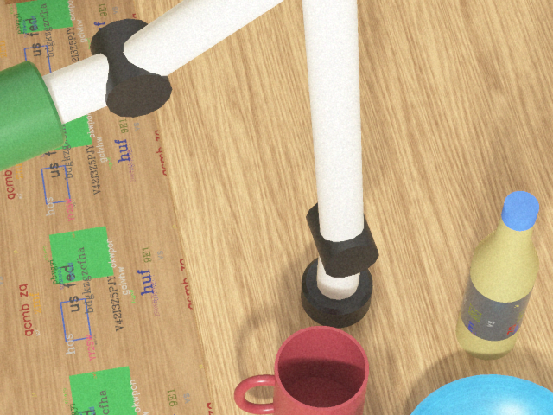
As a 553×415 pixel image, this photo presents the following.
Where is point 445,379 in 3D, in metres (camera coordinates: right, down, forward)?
(0.162, 0.165, 1.506)

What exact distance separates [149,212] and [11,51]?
42.6 centimetres

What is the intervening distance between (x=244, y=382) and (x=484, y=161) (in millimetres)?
397

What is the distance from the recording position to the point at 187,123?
166.2 cm

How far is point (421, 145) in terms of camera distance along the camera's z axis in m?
1.652

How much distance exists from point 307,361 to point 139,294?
1.108 meters

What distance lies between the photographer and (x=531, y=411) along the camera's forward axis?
146.6 centimetres

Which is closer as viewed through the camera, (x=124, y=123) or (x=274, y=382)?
(x=274, y=382)

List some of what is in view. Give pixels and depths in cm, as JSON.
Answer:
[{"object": "mug", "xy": [313, 376], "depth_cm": 149.8}]

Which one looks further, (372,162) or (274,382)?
(372,162)

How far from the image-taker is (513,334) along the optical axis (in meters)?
1.487

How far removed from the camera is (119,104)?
1.226 m

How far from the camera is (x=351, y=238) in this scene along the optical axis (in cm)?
141.7

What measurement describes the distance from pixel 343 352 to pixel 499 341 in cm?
15.6

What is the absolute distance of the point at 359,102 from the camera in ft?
4.123

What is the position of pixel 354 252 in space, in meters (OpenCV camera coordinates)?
(0.071, 0.040, 1.422)

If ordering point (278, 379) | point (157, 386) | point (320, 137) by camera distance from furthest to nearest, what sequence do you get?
point (157, 386), point (278, 379), point (320, 137)

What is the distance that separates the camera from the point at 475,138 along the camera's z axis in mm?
1658
